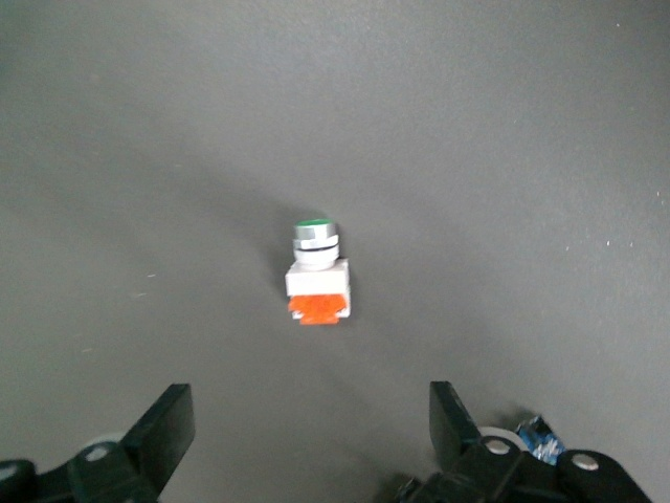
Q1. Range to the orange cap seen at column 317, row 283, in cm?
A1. Roughly 25.2 cm.

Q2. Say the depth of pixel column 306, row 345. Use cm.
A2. Pixel column 306, row 345 sits about 29.5 cm away.

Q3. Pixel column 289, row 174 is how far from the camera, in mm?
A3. It's about 262 mm away.

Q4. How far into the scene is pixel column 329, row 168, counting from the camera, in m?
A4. I'd estimate 0.259 m.

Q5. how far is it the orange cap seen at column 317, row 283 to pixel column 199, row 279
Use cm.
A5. About 9.3 cm.

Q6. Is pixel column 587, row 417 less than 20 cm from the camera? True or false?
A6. false

